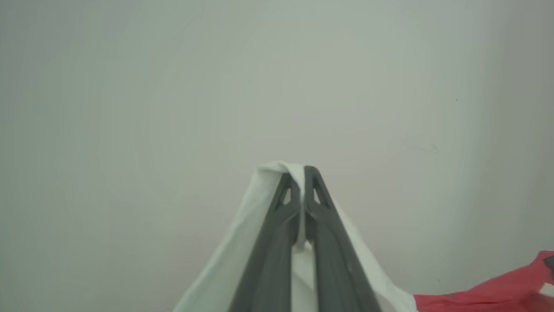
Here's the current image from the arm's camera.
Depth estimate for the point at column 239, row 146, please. Around 31.3 cm.
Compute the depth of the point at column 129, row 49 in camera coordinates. Around 26.1 cm.
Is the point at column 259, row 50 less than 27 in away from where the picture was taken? Yes.
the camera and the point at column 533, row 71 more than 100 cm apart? No.
